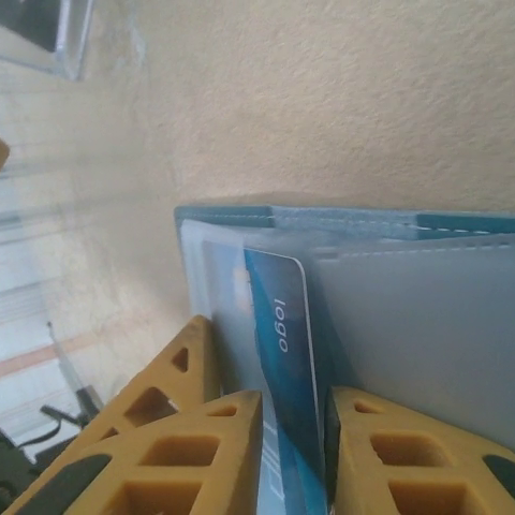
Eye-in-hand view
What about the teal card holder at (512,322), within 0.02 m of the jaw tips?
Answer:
no
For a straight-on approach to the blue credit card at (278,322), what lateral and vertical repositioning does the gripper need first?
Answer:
0.005 m left / 0.015 m up
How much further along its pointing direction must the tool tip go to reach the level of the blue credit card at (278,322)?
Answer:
0.011 m
